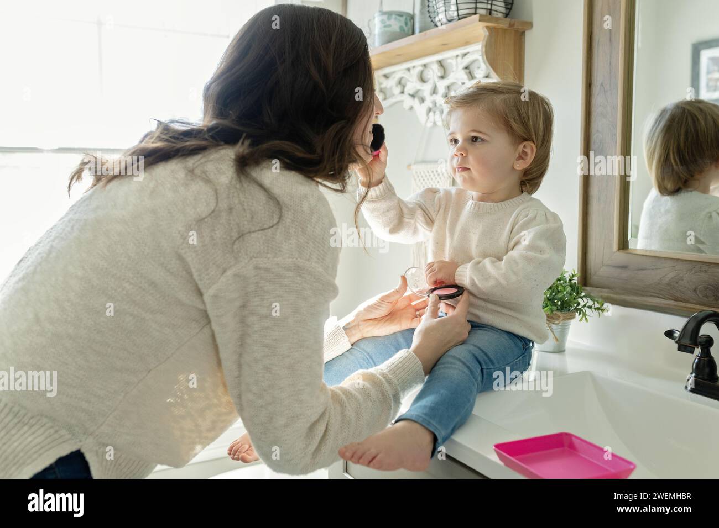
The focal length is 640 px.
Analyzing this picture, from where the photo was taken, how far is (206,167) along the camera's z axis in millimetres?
773

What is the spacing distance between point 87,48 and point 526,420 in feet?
5.66

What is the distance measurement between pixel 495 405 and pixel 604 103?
706 millimetres

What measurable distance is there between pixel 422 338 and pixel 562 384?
0.31 metres

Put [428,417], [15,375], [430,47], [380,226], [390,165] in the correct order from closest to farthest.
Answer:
[15,375], [428,417], [380,226], [430,47], [390,165]

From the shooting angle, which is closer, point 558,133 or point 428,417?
point 428,417

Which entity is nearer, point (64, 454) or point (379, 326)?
point (64, 454)

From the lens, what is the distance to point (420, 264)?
199 centimetres

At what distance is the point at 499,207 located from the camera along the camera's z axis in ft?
4.41

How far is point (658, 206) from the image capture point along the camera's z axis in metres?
1.28

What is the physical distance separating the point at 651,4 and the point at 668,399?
77cm

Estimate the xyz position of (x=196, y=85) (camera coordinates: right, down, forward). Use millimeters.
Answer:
(-553, -605, 2158)

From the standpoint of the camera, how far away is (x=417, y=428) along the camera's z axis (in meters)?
0.92

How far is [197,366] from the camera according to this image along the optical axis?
815 mm

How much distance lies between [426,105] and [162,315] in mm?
1312

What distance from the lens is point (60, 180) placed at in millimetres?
1979

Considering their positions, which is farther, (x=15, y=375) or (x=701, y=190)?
(x=701, y=190)

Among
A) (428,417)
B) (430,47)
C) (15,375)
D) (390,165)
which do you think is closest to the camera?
(15,375)

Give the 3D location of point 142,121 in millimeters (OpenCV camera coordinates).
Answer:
(-711, -467, 2092)

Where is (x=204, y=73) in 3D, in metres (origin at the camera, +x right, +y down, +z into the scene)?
(-0.53, -0.65, 2.17)

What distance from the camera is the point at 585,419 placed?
117 centimetres

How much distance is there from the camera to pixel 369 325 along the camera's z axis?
1.36 m

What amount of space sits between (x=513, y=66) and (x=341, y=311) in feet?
4.02
